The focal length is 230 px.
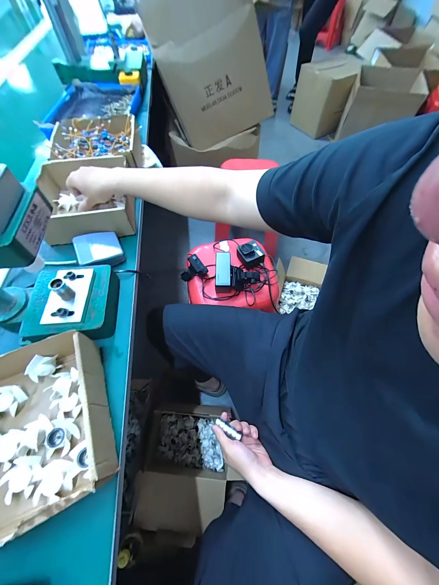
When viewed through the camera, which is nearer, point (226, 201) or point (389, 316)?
point (389, 316)

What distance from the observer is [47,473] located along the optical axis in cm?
30.3

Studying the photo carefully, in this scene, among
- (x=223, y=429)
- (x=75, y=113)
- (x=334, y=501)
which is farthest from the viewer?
(x=75, y=113)

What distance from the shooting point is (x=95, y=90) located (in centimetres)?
85.6

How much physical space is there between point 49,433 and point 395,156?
1.641 ft

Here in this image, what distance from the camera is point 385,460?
0.27 meters

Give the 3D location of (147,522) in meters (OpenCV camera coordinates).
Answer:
(-0.214, 0.687, 0.708)

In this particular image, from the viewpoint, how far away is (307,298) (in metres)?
1.14

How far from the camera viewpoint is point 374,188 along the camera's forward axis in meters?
0.21

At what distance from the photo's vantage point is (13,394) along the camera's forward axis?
1.137ft

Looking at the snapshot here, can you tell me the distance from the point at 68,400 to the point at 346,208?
1.420ft

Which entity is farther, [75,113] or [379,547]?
[75,113]

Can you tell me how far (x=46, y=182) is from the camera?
53.8cm

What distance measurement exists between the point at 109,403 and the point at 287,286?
3.241 feet

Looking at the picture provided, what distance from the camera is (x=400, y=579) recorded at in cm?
28.1

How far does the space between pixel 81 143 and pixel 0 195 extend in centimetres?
46.2

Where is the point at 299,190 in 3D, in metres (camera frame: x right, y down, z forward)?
(0.102, -0.128, 0.286)

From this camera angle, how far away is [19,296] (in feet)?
1.31

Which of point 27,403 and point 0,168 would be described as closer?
point 0,168

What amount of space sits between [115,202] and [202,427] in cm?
81.6

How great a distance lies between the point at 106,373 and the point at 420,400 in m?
0.41

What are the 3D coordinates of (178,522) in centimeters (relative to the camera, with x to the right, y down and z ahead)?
(-12.2, 68.8, 70.7)

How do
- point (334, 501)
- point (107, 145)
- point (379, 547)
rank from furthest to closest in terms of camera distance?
1. point (107, 145)
2. point (334, 501)
3. point (379, 547)
